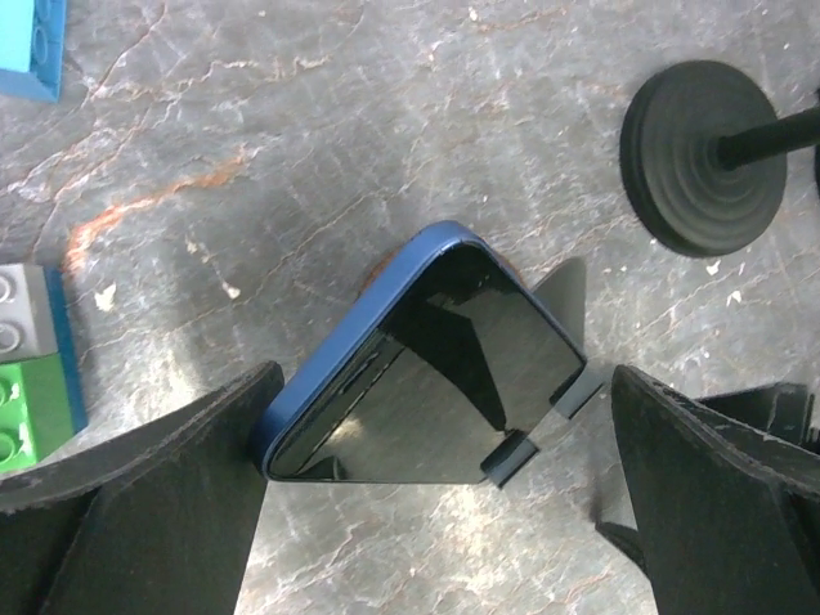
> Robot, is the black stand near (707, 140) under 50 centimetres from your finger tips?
yes
